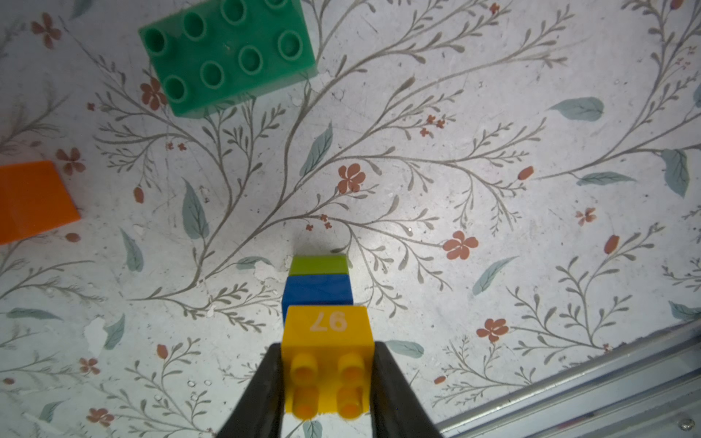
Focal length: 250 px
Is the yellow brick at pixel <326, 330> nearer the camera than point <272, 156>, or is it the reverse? yellow brick at pixel <326, 330>
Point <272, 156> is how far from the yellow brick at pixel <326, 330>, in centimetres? 8.1
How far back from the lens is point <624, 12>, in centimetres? 10.4
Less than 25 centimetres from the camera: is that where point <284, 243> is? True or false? True
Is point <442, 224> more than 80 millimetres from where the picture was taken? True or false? True
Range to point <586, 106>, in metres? 0.115
